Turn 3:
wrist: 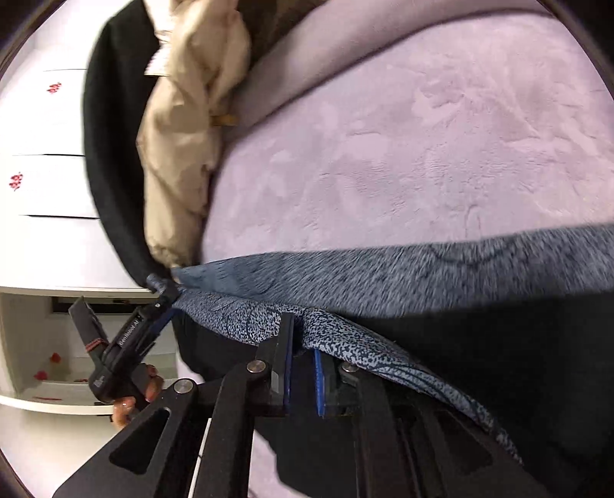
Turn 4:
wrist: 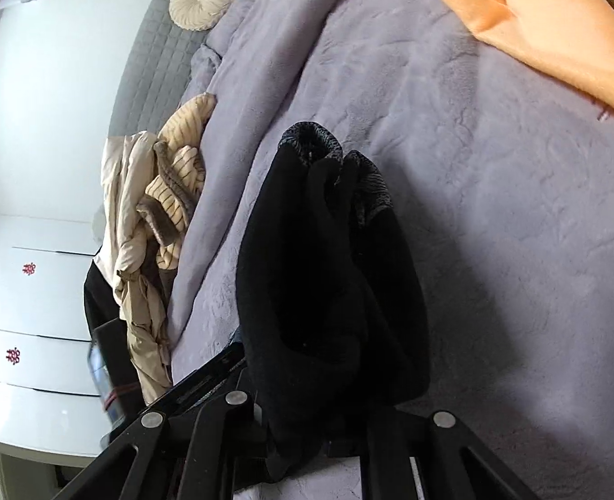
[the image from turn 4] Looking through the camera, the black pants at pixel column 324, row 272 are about nine centimetres away.
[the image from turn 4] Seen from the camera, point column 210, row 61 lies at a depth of ninety-two centimetres.
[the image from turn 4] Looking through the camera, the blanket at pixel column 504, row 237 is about ten centimetres away.
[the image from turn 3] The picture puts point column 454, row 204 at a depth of ten centimetres.
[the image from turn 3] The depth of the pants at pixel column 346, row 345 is nine centimetres.
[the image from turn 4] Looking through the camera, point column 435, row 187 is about thirteen centimetres away.
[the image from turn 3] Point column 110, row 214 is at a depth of twenty-five centimetres.
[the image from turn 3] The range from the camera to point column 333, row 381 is eight centimetres.
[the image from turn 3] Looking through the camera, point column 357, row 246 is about fourteen centimetres away.
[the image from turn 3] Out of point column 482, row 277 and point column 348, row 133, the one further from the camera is point column 348, row 133.
